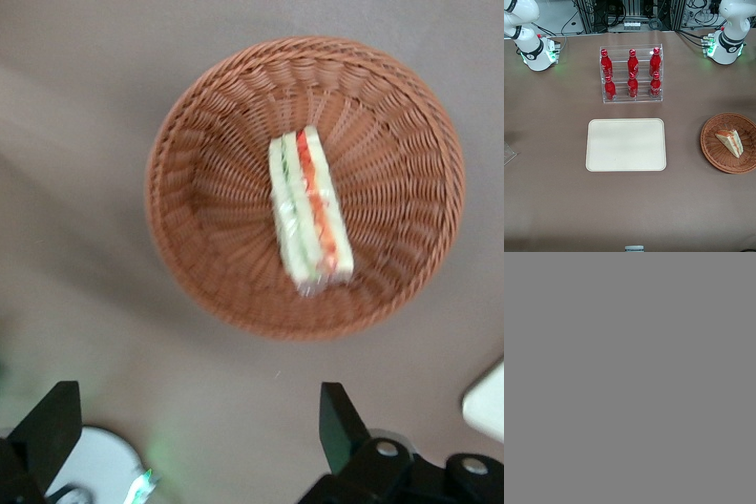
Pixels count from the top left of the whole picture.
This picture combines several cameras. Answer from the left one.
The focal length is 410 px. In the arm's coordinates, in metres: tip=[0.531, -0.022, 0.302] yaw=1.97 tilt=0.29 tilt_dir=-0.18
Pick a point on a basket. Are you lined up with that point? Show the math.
Basket: at (210, 262)
Spot straight below the gripper: (264, 198)
Error right in the image ≈ -0.058 m
Error up in the image ≈ -0.072 m
Image right, in the arm's axes = (cos(yaw), sin(yaw)) = (cos(1.97), sin(1.97)) = (-0.389, 0.921)
Image up, in the arm's axes = (-sin(yaw), cos(yaw)) = (-0.921, -0.389)
Move = error right * image right + error up * image up = -0.058 * (-0.389, 0.921) + (-0.072) * (-0.921, -0.389) = (0.089, -0.025) m
New position = tip + move = (0.531, -0.022) + (0.089, -0.025) = (0.620, -0.047) m
Length of the move = sqrt(0.089^2 + (-0.025)^2) = 0.092 m
Lined up (within 0.02 m)? 0.092 >= 0.02, so no
